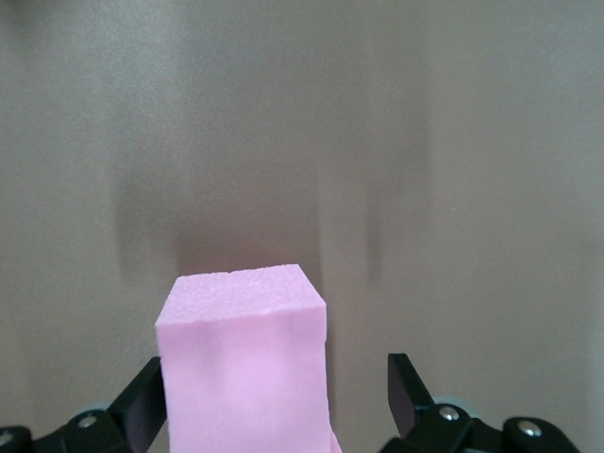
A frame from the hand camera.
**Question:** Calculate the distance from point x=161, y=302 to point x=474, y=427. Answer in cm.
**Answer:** 14.3 centimetres

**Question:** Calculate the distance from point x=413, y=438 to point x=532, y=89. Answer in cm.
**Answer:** 20.0 centimetres

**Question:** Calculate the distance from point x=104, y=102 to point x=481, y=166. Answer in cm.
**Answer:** 19.5 centimetres

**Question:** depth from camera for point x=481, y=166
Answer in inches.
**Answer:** 8.0 inches

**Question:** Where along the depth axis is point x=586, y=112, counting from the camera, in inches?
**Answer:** 8.4 inches

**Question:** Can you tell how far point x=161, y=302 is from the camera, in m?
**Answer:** 0.180 metres

